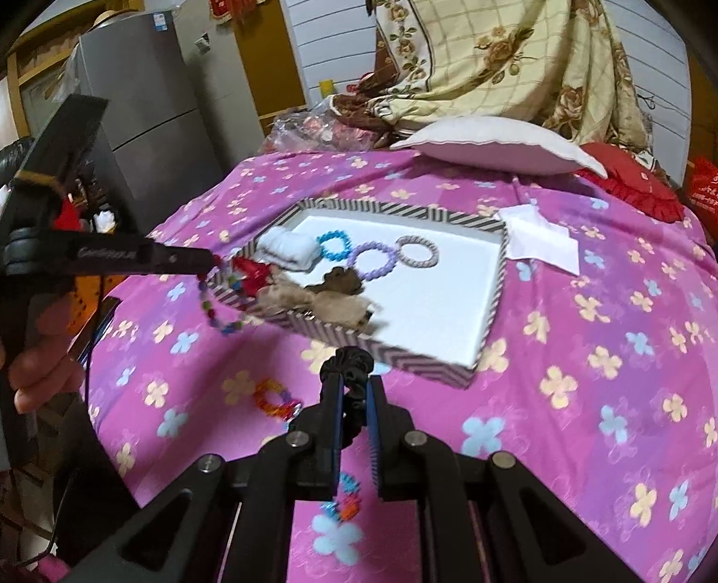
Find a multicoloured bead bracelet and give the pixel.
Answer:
(218, 300)

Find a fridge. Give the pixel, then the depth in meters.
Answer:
(144,125), 0.877 meters

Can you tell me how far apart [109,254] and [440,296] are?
0.291m

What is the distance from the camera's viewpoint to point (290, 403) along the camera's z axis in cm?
23.4

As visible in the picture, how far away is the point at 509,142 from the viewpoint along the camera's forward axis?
1.365 feet

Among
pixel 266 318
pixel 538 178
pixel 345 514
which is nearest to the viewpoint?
pixel 345 514

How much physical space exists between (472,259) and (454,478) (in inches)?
12.44

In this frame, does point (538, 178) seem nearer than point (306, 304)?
No

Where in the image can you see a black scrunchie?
(351, 363)

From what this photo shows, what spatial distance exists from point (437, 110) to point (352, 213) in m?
0.606

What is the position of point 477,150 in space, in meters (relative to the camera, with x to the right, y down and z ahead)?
(0.226, -0.271, 0.464)

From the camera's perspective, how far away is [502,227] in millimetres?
333

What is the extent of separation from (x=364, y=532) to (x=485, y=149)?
0.585 metres

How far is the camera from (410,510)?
0.156m

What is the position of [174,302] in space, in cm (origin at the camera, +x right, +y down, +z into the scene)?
(-29.2, 1.3, 38.4)

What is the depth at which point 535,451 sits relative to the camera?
16.2cm

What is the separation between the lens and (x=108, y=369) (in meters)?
0.299

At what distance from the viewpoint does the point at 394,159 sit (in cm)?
66.6

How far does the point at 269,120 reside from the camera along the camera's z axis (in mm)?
1300

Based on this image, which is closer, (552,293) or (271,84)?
(552,293)

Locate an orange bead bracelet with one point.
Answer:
(274, 400)
